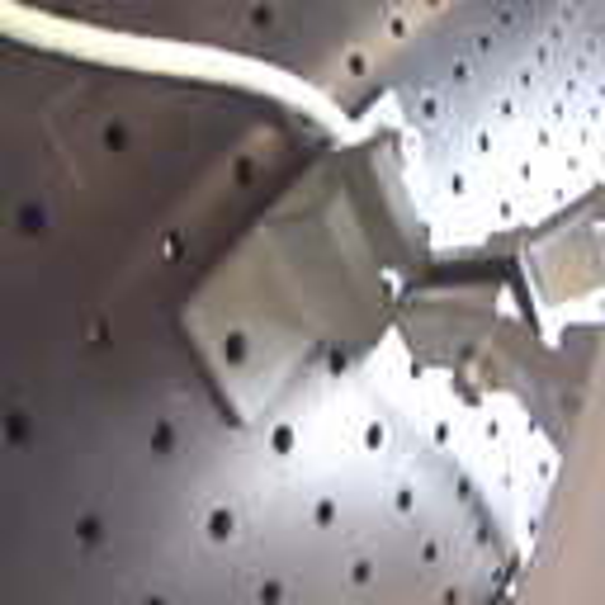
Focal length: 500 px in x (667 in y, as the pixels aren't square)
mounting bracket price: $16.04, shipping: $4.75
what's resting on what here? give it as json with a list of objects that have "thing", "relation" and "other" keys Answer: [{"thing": "angled metal block", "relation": "on", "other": "perforated metal surface"}, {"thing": "pale cord", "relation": "next to", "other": "angled metal block"}]
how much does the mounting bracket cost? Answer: the mounting bracket costs $16.04.
Tell me the distance from the viewpoint to the point located at (295, 271). No need to be exact. Answer: 12cm
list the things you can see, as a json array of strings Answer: ["perforated metal surface", "angled metal block", "pale cord", "other metal parts", "round brownish knob or screw head"]
Is pixel (375, 352) or pixel (106, 248) the nearer one? Answer: pixel (106, 248)
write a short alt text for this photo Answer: a close-up of metal parts and a pale cord on a shiny metal surface full of holes.
